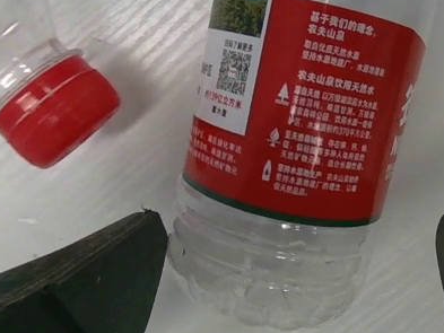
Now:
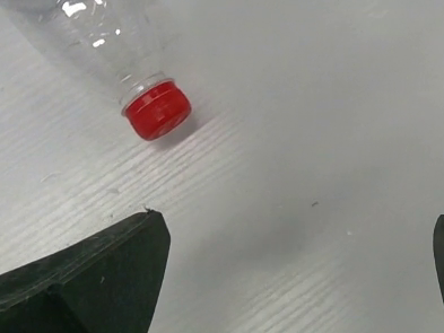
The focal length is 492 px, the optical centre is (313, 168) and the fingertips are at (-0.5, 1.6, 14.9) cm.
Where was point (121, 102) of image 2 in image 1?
out of view
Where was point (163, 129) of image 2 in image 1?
[70, 149]
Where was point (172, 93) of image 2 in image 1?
[79, 80]
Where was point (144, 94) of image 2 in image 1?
[21, 91]
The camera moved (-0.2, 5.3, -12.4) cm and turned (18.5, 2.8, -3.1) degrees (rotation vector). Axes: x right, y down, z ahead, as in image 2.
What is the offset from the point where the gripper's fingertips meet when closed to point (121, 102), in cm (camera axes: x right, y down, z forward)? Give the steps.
Match in image 1: out of view, so can't triangulate
Depth by eye ≈ 25.0 cm
Right of the camera = (x - centre x) · depth / focal length = (121 - 313) · 25.0 / 492 = -9.8 cm
Down from the camera = (y - centre y) · depth / focal length = (102 - 168) · 25.0 / 492 = -3.4 cm
From the fingertips = (right, down, depth) - fingertips = (-9.8, -3.4, 25.0) - (-0.5, 1.6, 14.9) = (-9.3, -5.0, 10.1) cm
If I closed now, would that point be between the fingertips? no
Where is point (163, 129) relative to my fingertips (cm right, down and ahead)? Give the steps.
Match in image 1: (70, 149)
Lens distortion: small
With the camera's turn undone = (70, 149) rotated by (-18.5, -2.8, 3.1) degrees = (26, 298)
Parallax in y = 298 - 129 = 169 px
Pixels from centre = 298 - 168 = 130 px
Depth = (focal length · move down - pixels from centre · move ahead) / parallax = (492 · 5.3 - 130 · (-12.4)) / 169 = (2607.6 - (-1612)) / 169 = 4219.6 / 169 = 25.0 cm
Right of the camera = (x - centre x) · depth / focal length = (163 - 313) · 25.0 / 492 = -7.6 cm
Down from the camera = (y - centre y) · depth / focal length = (129 - 168) · 25.0 / 492 = -2.0 cm
From the fingertips = (right, down, depth) - fingertips = (-7.6, -2.0, 25.0) - (-0.5, 1.6, 14.9) = (-7.1, -3.6, 10.1) cm
If I closed now, would that point be between the fingertips? no
